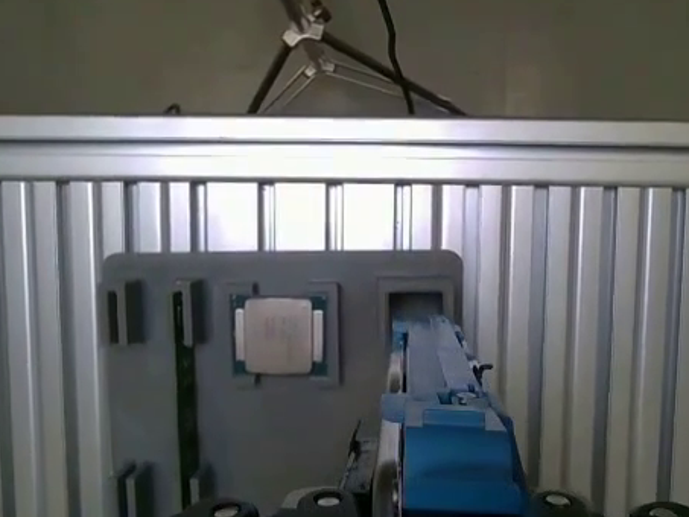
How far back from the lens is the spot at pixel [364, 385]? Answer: around 0.343 m
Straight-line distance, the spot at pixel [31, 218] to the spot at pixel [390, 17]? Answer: around 0.912 m
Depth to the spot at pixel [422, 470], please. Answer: around 0.100 m
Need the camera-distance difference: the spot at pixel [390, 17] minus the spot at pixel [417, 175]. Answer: around 0.777 m
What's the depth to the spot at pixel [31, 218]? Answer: around 0.362 m
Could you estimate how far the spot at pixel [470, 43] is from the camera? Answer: around 1.115 m
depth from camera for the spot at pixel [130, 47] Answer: around 1.169 m
